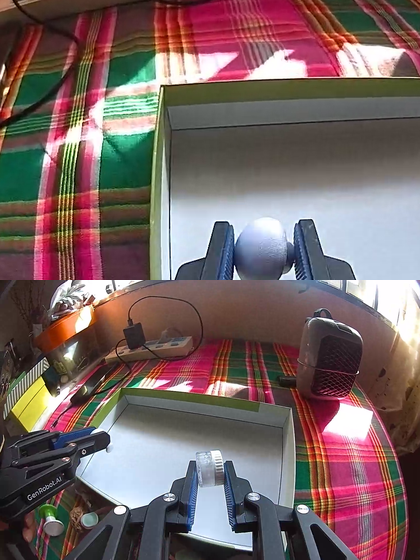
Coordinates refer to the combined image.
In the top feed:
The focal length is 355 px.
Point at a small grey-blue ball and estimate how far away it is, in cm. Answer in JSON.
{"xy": [260, 254], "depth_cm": 10.7}
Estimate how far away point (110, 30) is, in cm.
26.9
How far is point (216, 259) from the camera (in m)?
0.093
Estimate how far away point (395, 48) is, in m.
0.276
